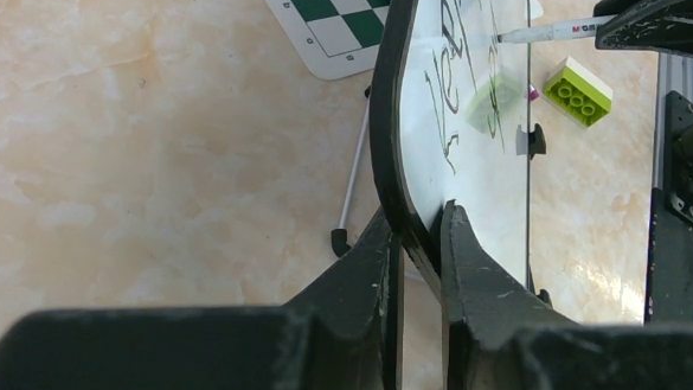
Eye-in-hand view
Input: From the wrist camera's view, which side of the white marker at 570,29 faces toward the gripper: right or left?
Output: Left
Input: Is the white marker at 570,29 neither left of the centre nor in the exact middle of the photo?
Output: Yes
